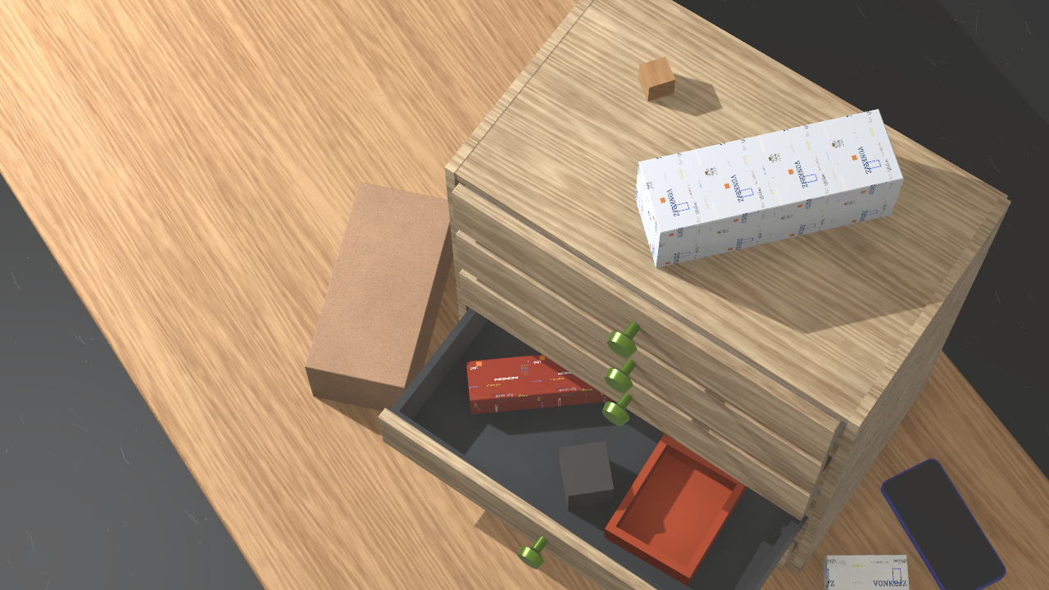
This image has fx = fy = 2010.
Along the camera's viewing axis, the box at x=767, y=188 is 1.7 m out.
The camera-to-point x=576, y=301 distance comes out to 1.8 m.
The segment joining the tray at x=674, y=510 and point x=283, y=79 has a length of 0.7 m.
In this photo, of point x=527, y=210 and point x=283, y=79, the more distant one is point x=283, y=79.
